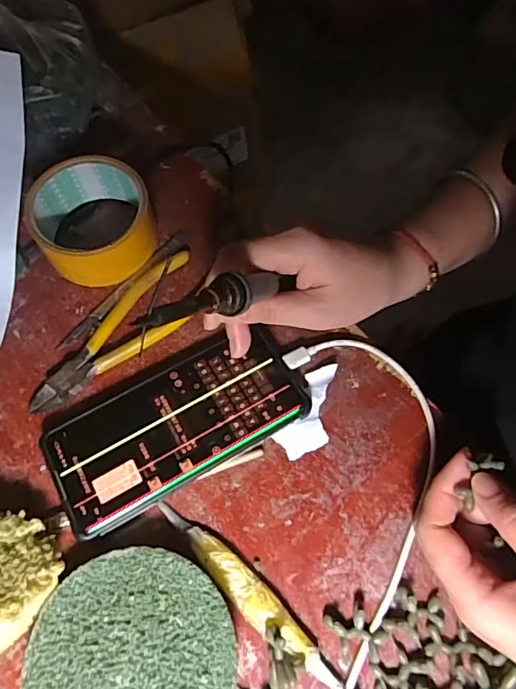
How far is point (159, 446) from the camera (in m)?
0.321
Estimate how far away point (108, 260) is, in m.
0.360
